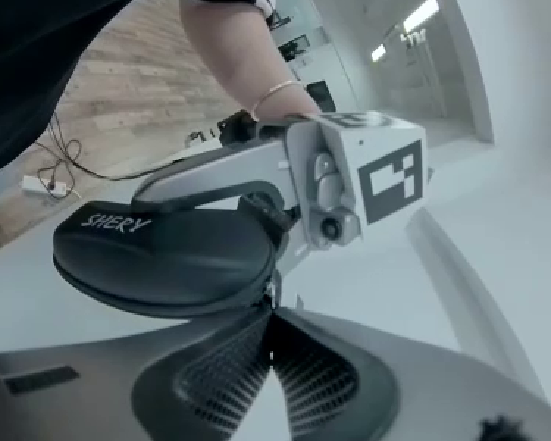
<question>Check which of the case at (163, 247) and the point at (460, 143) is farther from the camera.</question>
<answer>the point at (460, 143)</answer>
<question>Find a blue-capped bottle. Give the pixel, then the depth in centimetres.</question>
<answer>This photo doesn't show any blue-capped bottle.</answer>
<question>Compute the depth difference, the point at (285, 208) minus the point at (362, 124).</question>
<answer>3.4 centimetres</answer>
